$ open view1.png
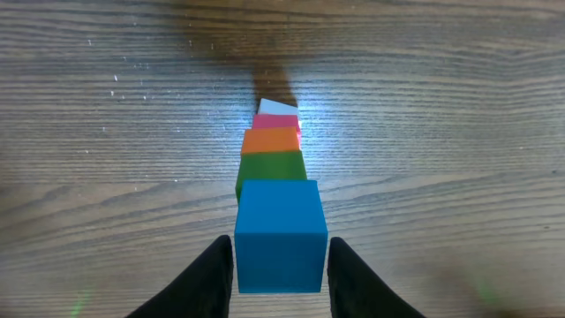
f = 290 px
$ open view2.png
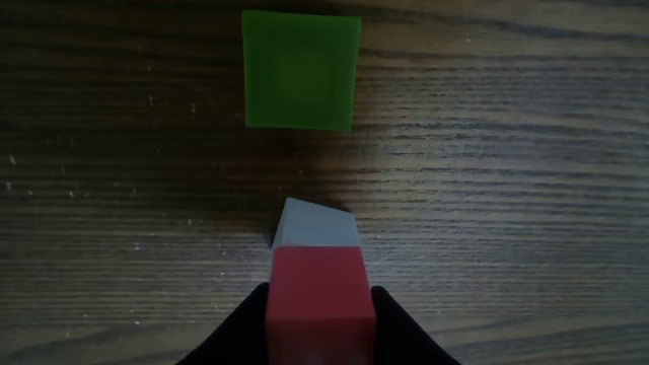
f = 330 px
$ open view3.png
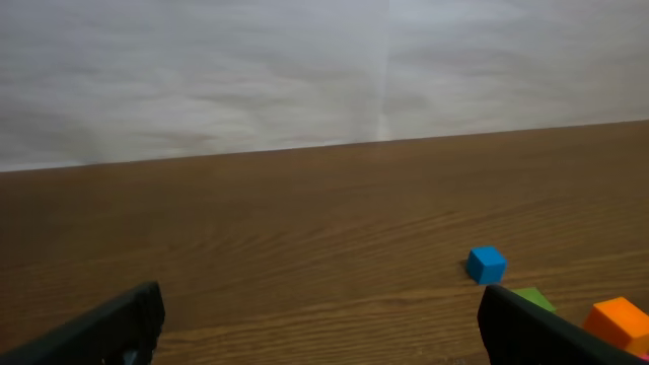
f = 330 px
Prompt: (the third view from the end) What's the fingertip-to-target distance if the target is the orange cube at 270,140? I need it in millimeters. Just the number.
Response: 53

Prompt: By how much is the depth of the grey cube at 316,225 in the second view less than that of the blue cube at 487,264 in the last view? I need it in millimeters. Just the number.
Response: 216

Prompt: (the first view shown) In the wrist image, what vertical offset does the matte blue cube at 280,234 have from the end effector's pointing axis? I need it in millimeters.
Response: up by 19

